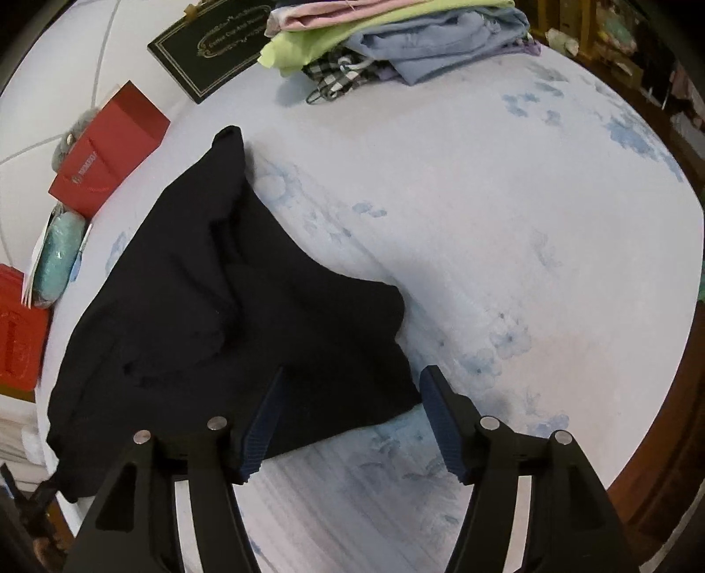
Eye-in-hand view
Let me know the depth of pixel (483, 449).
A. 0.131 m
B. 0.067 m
B.
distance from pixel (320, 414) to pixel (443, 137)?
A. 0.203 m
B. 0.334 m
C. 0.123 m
A.
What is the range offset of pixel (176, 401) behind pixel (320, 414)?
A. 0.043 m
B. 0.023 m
B.
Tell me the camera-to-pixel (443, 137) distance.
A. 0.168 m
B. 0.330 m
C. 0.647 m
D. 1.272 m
A.
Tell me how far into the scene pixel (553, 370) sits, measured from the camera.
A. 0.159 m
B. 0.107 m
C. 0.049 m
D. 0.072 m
B.
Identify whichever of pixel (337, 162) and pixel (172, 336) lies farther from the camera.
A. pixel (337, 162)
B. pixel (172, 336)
A.
